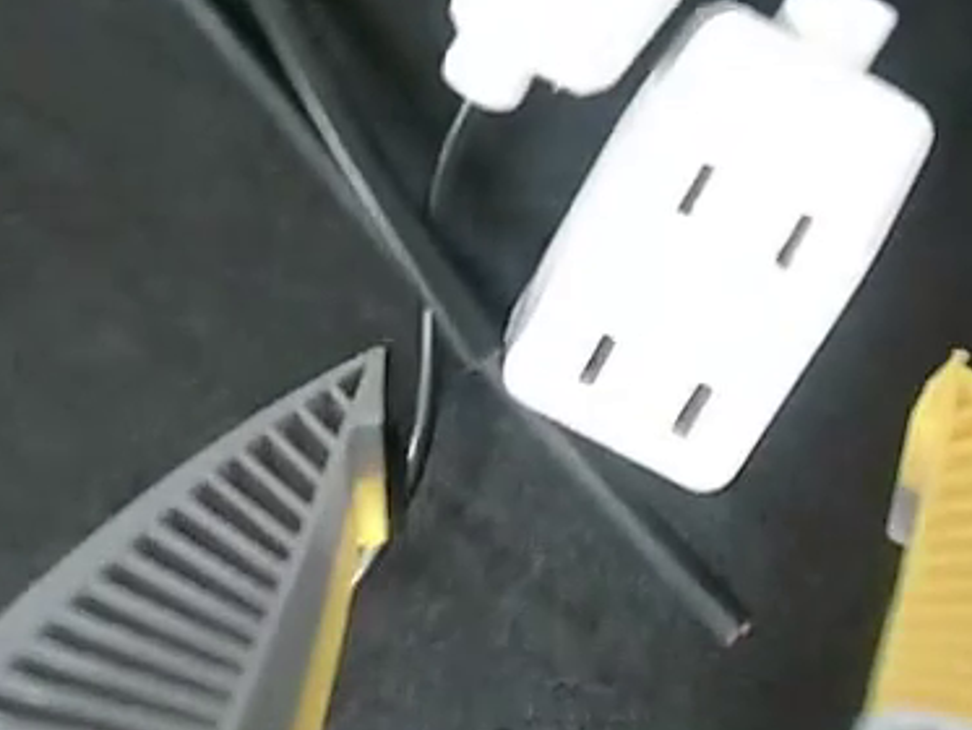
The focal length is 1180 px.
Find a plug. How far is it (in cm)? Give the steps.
Pixel: (738, 202)
Opposite edges: (606, 148), (853, 289)
Span in the image = sqrt((853 - 606)^2 + (289 - 148)^2) = 284 px
Real span: about 3.0 cm
Depth = focal length * real span / span in the image = 1180 * 3.0 / 284 = 12.5 cm
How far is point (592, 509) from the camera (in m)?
0.159
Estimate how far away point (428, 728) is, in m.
0.171
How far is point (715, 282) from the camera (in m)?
0.128
